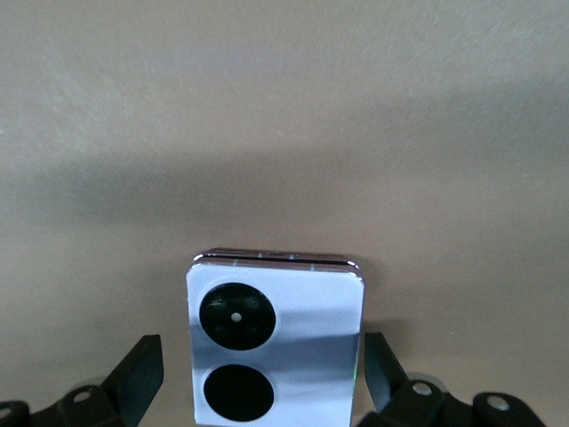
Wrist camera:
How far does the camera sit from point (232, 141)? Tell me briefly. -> Approximately 13.9 centimeters.
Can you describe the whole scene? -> A plain beige-grey surface with soft shadows fills most of the view. At the bottom, a pale phone with two round black circles on its back sits between two black gripper fingers, and part of it is cut off by the edge of the picture.
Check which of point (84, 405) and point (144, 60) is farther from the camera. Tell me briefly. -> point (144, 60)
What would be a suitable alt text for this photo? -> A pale phone with two big round black camera circles lies between the black jaws of a gripper on a plain surface.
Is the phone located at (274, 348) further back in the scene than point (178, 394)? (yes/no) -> no
